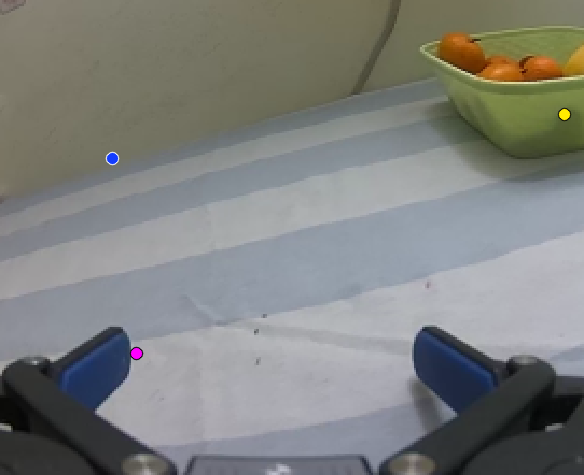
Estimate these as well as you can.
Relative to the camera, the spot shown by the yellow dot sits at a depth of 9.0 in.
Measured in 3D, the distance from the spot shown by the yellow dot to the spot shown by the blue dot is 17.4 in.
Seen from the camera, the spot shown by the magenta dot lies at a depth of 7.9 in.
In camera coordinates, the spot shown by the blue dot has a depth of 18.8 in.
